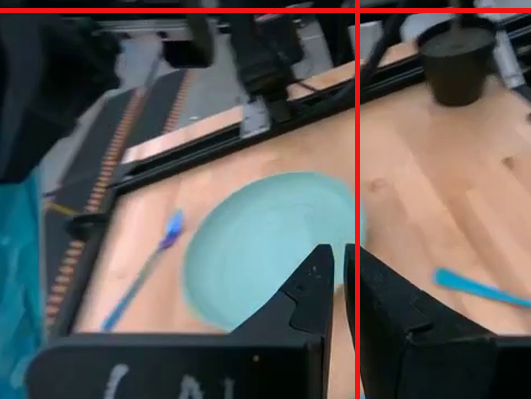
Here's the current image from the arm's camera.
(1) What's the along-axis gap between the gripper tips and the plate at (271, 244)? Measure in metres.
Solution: 0.342
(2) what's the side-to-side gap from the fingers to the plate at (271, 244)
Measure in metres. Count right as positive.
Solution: -0.058
